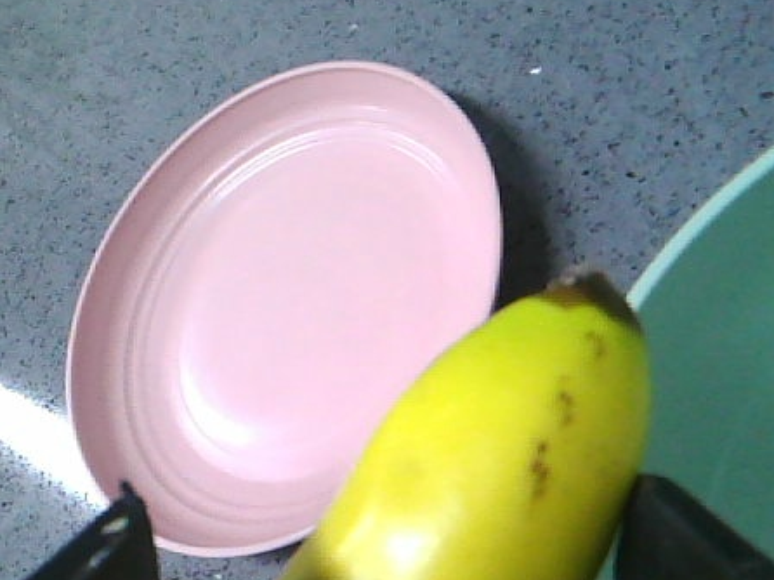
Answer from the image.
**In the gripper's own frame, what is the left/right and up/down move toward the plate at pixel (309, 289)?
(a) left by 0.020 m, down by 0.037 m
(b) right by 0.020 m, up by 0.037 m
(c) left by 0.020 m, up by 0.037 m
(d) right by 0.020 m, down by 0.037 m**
a

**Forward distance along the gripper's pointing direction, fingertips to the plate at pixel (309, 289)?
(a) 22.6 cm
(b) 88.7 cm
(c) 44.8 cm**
a

